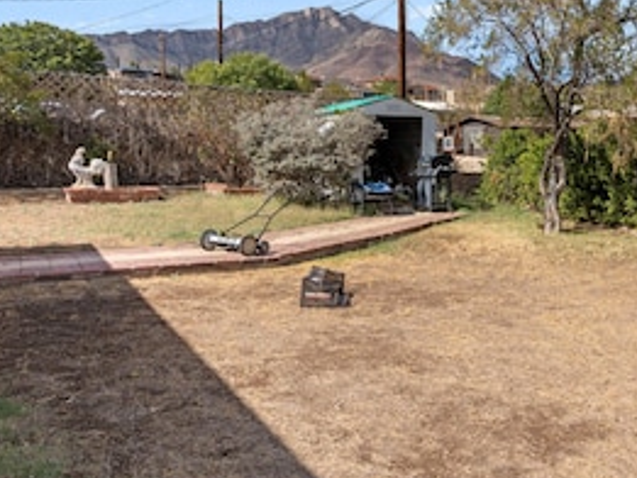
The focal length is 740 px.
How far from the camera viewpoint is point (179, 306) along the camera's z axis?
24.8 feet

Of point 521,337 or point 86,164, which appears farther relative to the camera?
point 86,164

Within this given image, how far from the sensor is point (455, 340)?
6081 mm

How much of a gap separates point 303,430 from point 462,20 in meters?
7.56

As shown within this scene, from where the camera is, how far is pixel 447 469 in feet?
12.4

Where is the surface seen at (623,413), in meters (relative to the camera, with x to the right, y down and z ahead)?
(1.86, 1.08, 4.35)

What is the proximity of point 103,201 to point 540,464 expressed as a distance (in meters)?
13.3

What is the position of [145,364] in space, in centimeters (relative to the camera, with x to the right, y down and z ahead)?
(-115, 86, 576)

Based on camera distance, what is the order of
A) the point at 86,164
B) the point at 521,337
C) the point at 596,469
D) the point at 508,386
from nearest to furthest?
the point at 596,469
the point at 508,386
the point at 521,337
the point at 86,164

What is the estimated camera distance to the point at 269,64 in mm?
58135

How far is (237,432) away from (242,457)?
0.33 meters

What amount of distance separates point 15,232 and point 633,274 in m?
8.59

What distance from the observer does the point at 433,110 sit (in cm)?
1448

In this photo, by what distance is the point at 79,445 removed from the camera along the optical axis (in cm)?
433

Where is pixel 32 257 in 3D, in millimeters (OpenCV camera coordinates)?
(-3176, 169, 9713)

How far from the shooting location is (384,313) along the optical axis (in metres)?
7.08

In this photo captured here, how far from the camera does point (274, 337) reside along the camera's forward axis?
635 centimetres

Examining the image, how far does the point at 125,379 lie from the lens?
17.8ft

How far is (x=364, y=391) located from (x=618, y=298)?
360 centimetres

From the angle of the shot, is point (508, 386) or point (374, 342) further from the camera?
point (374, 342)

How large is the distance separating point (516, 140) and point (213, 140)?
24.5 ft

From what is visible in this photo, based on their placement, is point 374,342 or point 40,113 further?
point 40,113

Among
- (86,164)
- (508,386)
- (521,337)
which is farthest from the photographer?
(86,164)
